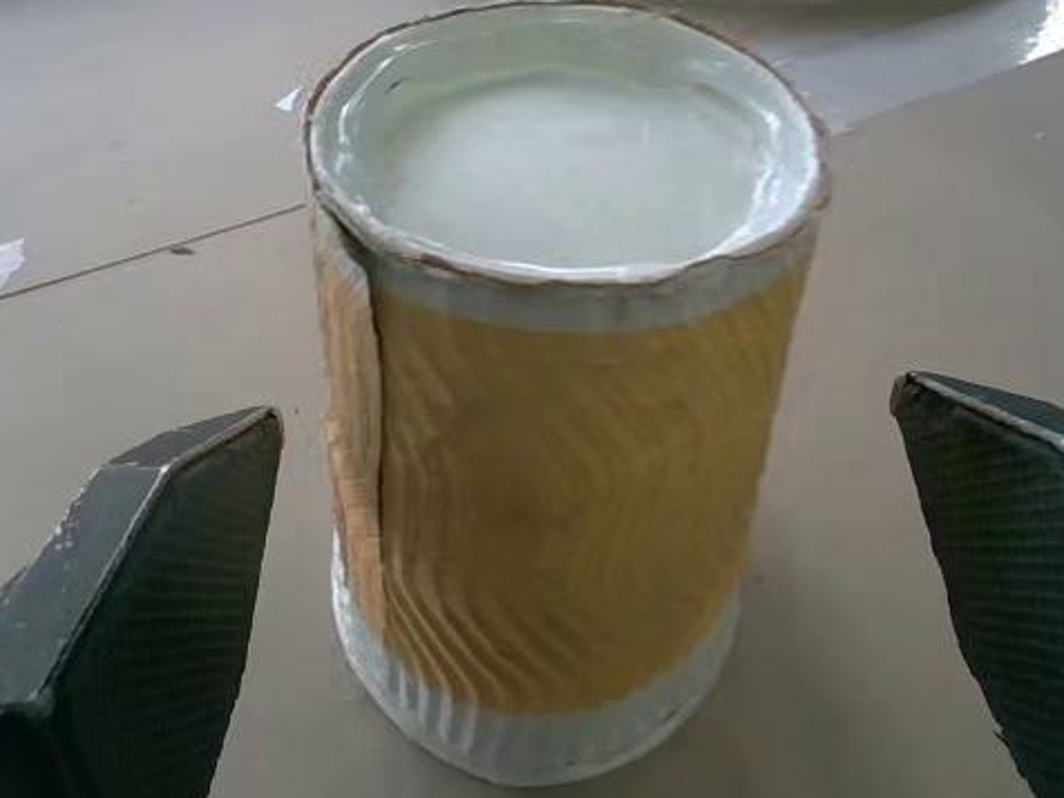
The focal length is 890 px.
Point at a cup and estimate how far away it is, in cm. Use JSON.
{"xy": [555, 445], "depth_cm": 8.3}
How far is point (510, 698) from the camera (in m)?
0.107
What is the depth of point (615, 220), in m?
0.087
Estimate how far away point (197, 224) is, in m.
0.191
